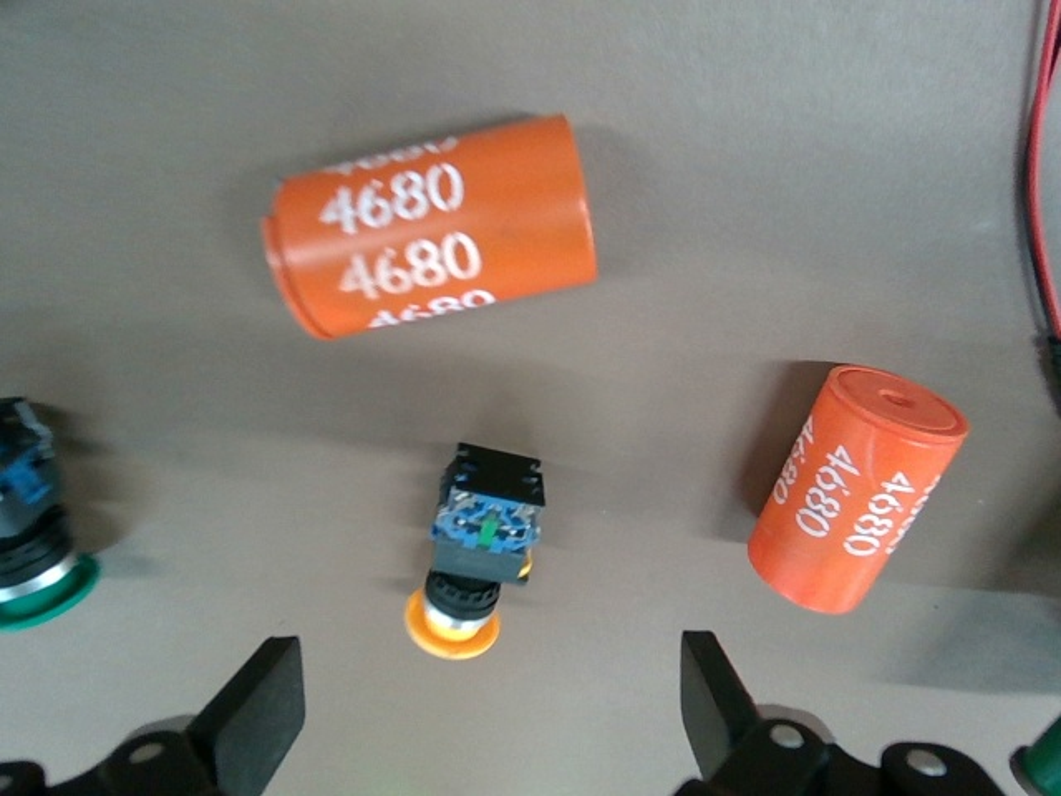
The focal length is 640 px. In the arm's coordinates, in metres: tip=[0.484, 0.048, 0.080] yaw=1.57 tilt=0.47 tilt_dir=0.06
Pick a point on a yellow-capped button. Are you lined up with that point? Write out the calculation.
Yellow-capped button: pixel (476, 544)
Going straight down, the gripper lands at: (498, 479)
Error right in the image ~ -0.008 m
Error up in the image ~ -0.022 m
Image right, in the arm's axes = (cos(yaw), sin(yaw)) = (cos(1.57), sin(1.57)) = (0.001, 1.000)
Image up, in the arm's axes = (-sin(yaw), cos(yaw)) = (-1.000, 0.001)
Move = error right * image right + error up * image up = -0.008 * (0.001, 1.000) + (-0.022) * (-1.000, 0.001) = (0.022, -0.008) m
New position = tip + move = (0.484, 0.048) + (0.022, -0.008) = (0.506, 0.040) m
Length of the move = sqrt(0.022**2 + (-0.008)**2) = 0.023 m
Lined up (within 0.02 m)? 0.023 >= 0.02, so no
